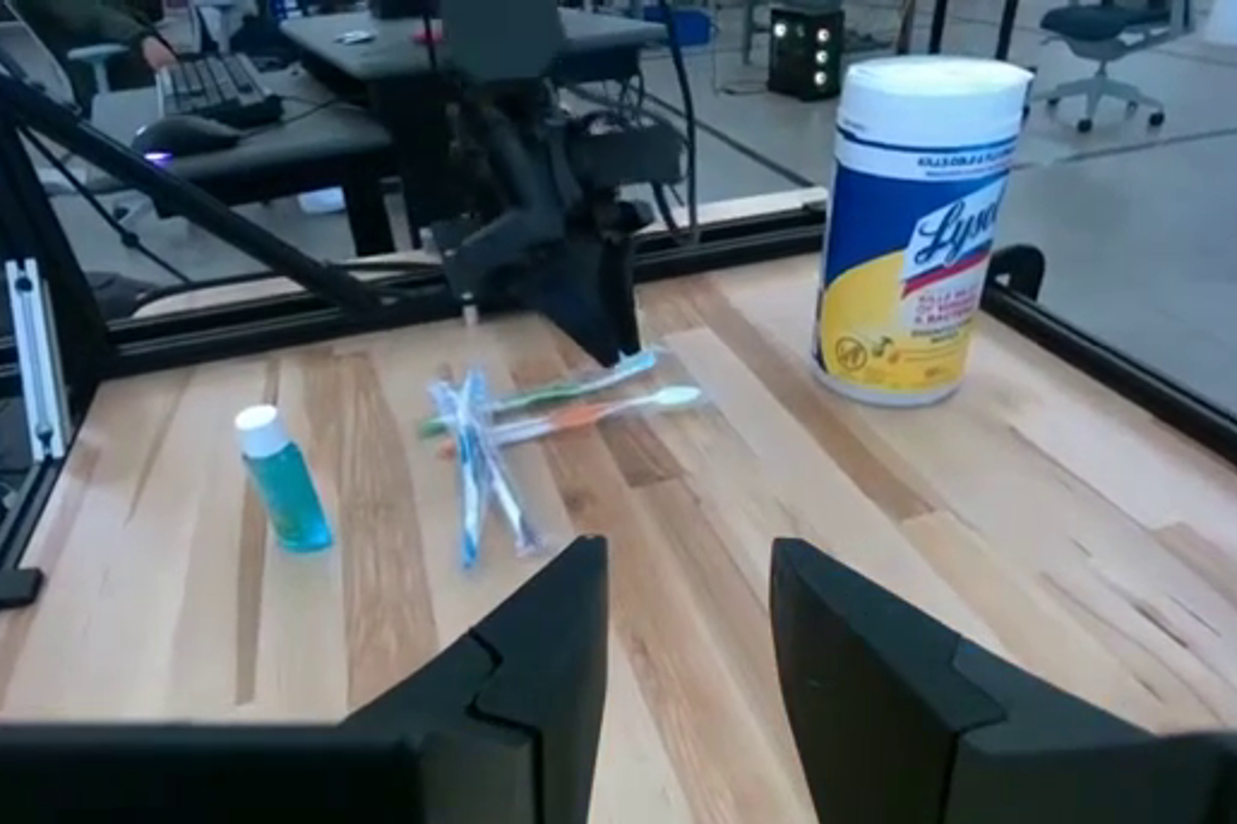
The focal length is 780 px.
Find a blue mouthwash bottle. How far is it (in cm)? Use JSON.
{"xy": [270, 455], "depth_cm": 42.0}
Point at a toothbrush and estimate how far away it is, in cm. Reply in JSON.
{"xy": [522, 399], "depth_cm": 57.9}
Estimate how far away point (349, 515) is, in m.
0.48
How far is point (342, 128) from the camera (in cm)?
105.6
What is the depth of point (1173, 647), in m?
0.37
